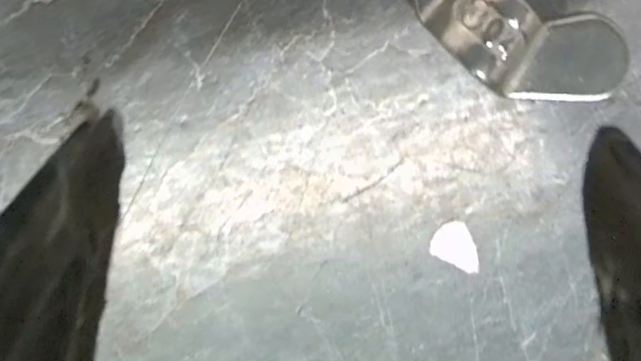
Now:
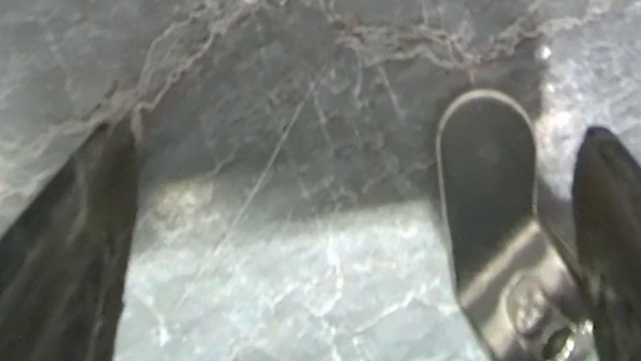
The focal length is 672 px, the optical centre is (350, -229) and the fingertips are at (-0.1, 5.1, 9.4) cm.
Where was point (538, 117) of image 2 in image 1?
out of view
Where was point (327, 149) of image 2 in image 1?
out of view
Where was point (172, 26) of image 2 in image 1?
out of view
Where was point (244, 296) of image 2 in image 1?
[260, 47]
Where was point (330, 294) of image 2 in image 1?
[326, 43]
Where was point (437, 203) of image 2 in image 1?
out of view
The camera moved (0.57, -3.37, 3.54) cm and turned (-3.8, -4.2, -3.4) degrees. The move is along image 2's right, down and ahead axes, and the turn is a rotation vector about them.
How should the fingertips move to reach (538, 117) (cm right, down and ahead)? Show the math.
Same point in image 1: out of view, so can't triangulate
Depth ≈ 10.6 cm
Right of the camera ≈ 3.0 cm
Down from the camera ≈ 5.1 cm
Offset = (right, down, depth) - fingertips = (3.0, 5.1, 10.6) - (-0.1, 5.1, 9.4) = (3.1, 0.0, 1.2) cm
Between the fingers? maybe
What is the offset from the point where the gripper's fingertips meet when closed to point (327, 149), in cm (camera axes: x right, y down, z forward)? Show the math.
Same point in image 1: out of view, so can't triangulate
Depth ≈ 10.2 cm
Right of the camera ≈ -0.4 cm
Down from the camera ≈ 5.4 cm
Offset = (right, down, depth) - fingertips = (-0.4, 5.4, 10.2) - (-0.1, 5.1, 9.4) = (-0.3, 0.3, 0.8) cm
Between the fingers? maybe
